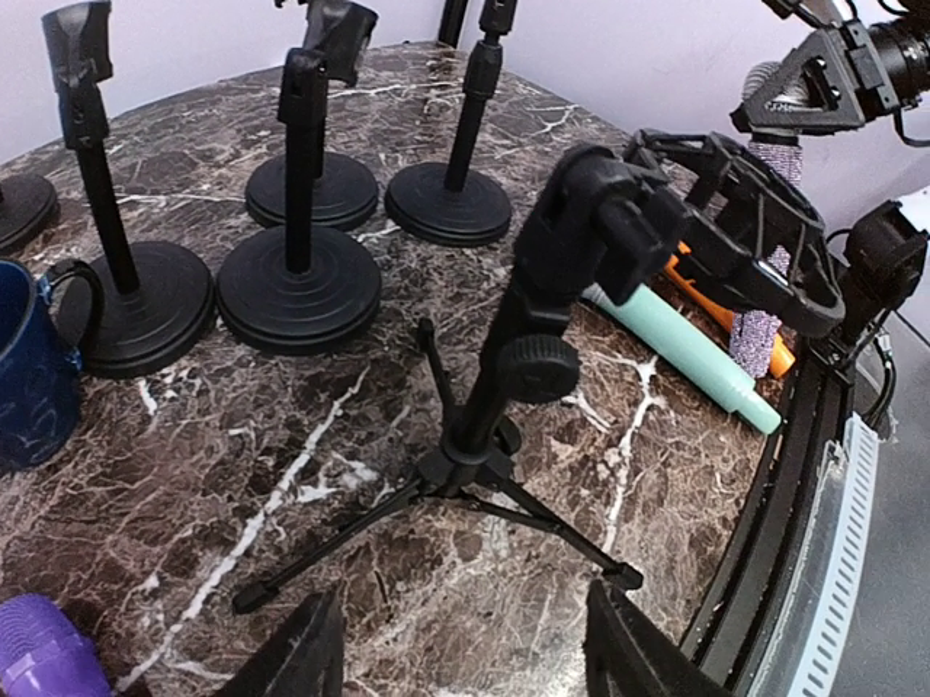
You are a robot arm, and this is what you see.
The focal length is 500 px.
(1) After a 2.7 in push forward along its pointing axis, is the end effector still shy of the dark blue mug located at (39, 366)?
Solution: Yes.
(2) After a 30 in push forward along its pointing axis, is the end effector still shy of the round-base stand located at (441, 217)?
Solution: No.
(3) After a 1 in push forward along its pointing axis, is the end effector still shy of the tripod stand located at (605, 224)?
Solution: Yes.
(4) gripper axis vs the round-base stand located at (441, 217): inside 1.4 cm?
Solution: No.
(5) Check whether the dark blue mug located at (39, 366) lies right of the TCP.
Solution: No.
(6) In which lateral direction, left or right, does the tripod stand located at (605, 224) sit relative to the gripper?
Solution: Right.
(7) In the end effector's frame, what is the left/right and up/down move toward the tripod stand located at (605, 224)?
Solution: 1.2 in right and 2.8 in up.
